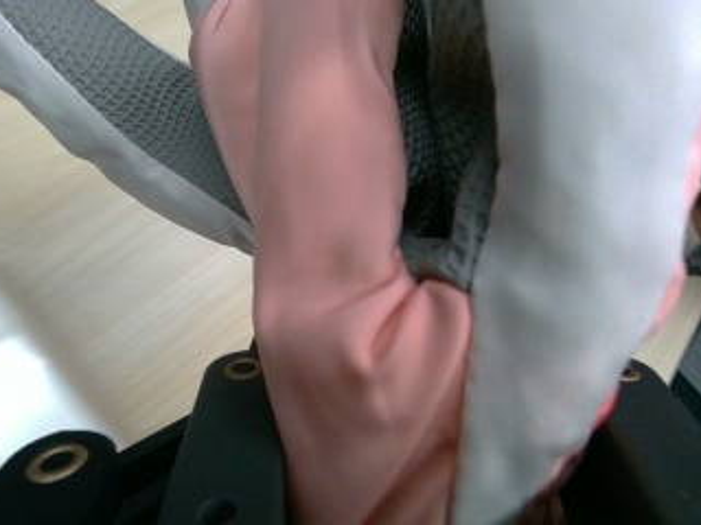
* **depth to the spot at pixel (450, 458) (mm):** 62
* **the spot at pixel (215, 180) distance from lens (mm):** 86
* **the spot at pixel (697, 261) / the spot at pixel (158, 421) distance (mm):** 407
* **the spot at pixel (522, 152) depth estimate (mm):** 54
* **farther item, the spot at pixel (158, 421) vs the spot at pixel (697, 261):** spot at pixel (697, 261)
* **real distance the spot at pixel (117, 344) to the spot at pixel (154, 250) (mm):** 63
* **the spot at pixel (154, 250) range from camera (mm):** 305
